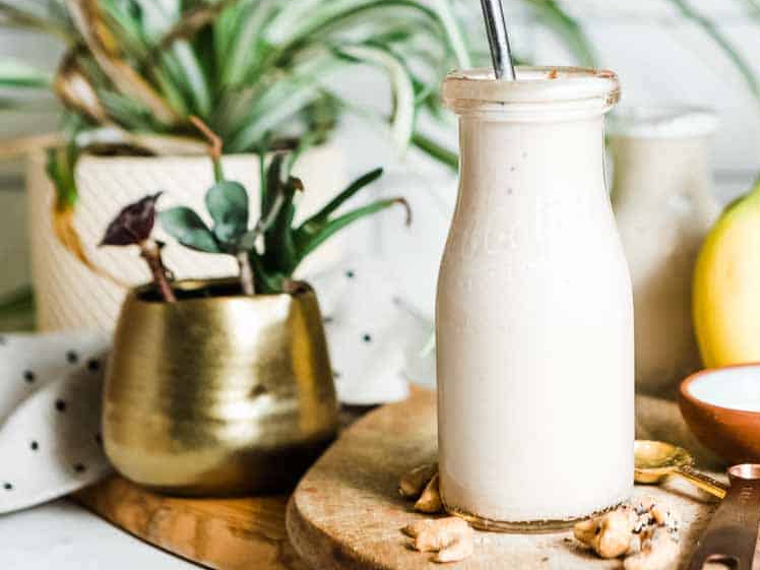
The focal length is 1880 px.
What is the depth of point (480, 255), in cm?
55.0
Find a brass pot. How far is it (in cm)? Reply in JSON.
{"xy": [217, 390], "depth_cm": 61.7}
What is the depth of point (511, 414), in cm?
55.2
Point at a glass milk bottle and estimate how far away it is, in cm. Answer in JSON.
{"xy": [531, 308], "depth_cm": 54.6}
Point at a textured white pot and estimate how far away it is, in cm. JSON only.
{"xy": [126, 186], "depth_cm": 73.5}
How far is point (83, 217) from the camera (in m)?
0.739
